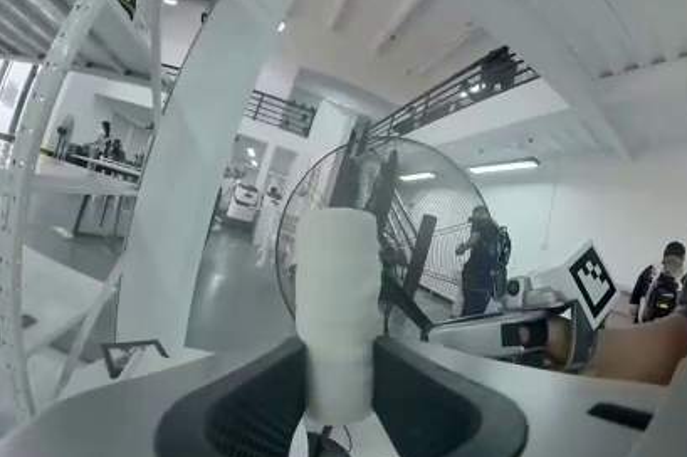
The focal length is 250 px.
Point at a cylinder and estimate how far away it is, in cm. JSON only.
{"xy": [341, 283], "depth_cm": 10.2}
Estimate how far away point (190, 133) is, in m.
0.749
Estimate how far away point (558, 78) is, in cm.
145.8
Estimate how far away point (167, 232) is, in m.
0.744
